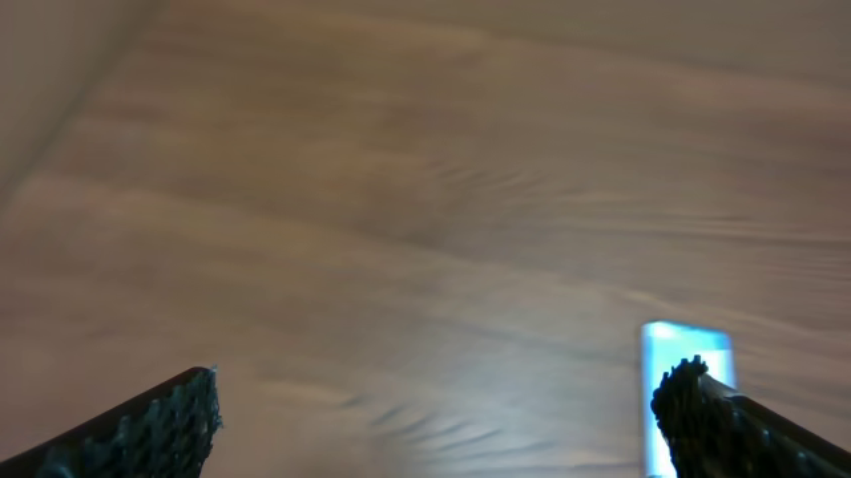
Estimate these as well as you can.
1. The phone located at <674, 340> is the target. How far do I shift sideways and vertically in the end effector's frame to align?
24.4 centimetres to the right, 20.2 centimetres down
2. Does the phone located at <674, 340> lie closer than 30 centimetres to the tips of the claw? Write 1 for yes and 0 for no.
0
